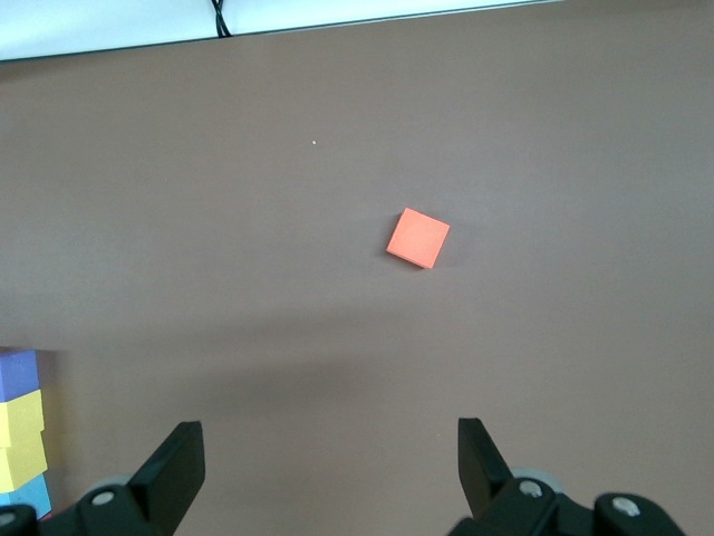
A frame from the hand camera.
Input: In this image, is the small orange foam cube at [418, 238] narrower than 9 centimetres? Return a boolean.
Output: True
Input: Please estimate how far the small orange foam cube at [418, 238] lies from the bare brown table at [223, 223]. In centimetres, please. Digits only.
Output: 28.0
Input: Work out how far the small orange foam cube at [418, 238] is from the camera's viewpoint. In centimetres, please. Digits only.
Output: 55.4
